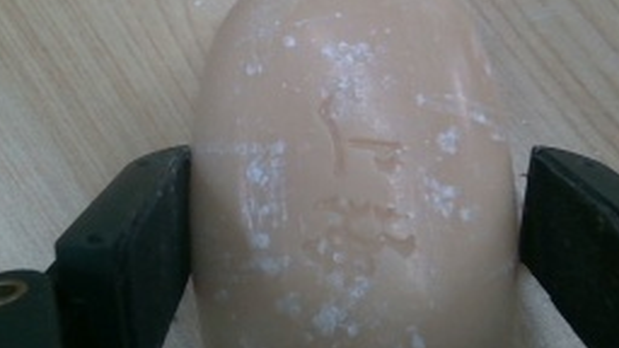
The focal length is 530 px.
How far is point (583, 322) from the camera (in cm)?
7.7
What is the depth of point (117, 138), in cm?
11.4
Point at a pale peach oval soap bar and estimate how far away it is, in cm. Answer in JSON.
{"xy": [351, 187], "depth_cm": 7.3}
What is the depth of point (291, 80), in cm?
7.8
